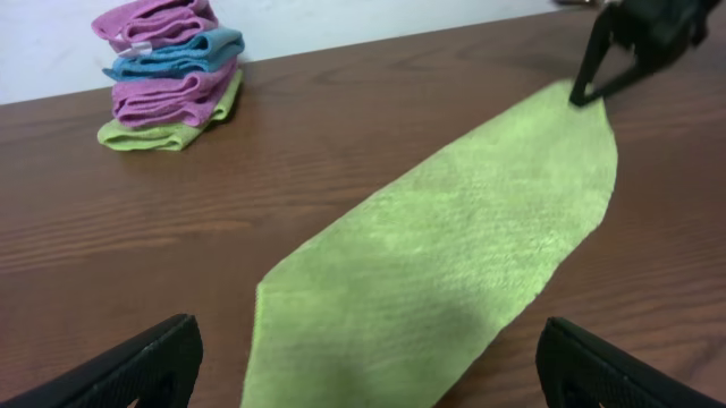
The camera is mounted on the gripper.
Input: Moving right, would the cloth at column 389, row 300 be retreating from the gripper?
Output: Yes
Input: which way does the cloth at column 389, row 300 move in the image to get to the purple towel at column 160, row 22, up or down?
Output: Up
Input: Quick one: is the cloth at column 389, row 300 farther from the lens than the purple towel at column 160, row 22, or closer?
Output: Closer
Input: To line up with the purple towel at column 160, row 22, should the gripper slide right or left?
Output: Left
